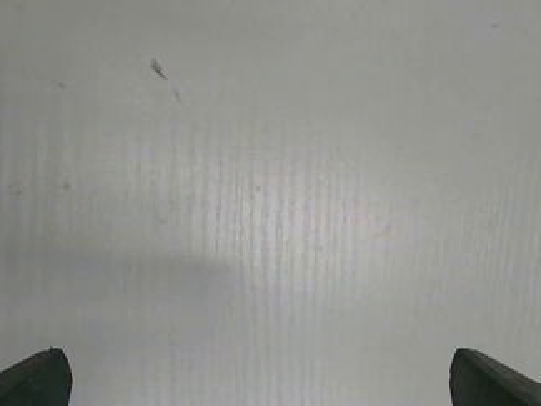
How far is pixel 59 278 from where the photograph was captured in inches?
8.67

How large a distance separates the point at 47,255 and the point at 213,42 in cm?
9.2

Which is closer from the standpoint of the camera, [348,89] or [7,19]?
[7,19]

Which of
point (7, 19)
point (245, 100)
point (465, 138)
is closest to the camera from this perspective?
point (7, 19)

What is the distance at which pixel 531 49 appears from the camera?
0.271m

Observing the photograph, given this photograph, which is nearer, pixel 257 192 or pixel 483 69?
pixel 257 192

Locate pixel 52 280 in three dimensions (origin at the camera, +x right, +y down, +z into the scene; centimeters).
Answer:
(-7.4, 2.6, 21.9)

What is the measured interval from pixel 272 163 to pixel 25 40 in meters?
0.091

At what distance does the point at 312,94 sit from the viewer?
24.4 cm

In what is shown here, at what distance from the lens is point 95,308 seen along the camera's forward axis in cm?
22.4

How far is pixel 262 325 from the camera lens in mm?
242

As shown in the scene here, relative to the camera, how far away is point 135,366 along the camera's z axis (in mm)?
229

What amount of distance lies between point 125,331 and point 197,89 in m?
0.088

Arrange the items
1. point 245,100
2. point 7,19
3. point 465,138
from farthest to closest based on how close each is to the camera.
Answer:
1. point 465,138
2. point 245,100
3. point 7,19

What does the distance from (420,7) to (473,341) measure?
0.135 meters

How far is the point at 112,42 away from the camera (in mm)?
223

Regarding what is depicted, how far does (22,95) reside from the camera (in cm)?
21.5

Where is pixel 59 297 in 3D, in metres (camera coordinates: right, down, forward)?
(-0.072, 0.032, 0.220)

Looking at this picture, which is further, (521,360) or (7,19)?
(521,360)

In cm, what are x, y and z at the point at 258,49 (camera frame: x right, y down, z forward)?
(-0.4, -5.3, 23.8)

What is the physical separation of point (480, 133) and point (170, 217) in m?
0.128

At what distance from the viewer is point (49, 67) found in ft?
0.713
